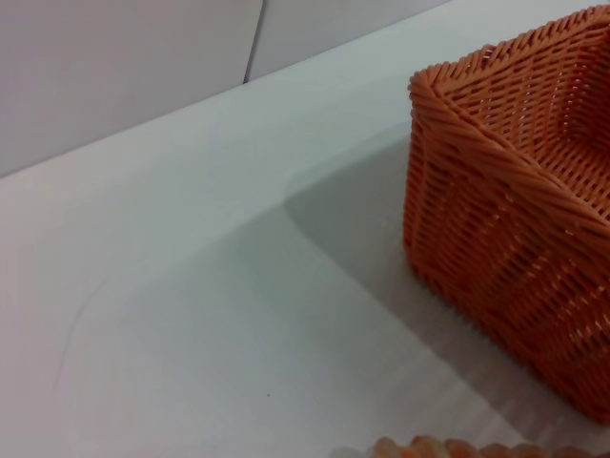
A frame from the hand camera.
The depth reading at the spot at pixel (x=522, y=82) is 344 mm.
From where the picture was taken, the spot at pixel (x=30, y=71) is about 252 mm away.
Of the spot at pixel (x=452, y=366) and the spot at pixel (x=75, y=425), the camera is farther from the spot at pixel (x=452, y=366).
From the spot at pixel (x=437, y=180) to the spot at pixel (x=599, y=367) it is 101 mm.
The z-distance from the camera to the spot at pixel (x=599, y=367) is 239 mm.
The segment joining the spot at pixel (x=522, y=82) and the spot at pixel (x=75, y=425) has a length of 296 mm.
